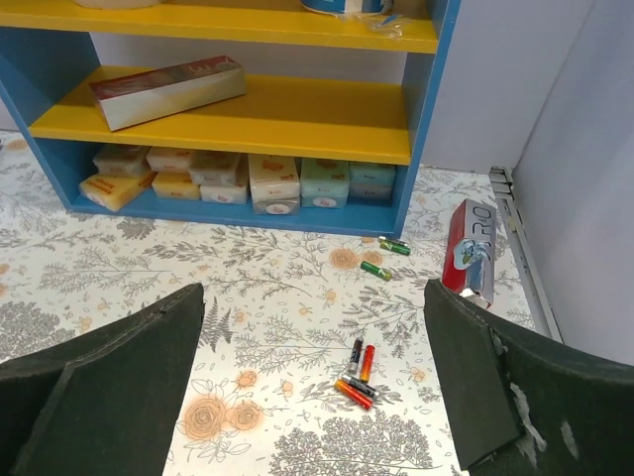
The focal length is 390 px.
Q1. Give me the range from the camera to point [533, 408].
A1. 3 inches

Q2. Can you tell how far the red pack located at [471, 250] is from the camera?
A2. 20 inches

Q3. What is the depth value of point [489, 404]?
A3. 4 inches

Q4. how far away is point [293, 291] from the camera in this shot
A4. 20 inches

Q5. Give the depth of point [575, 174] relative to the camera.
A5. 20 inches

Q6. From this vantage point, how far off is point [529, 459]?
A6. 3 inches

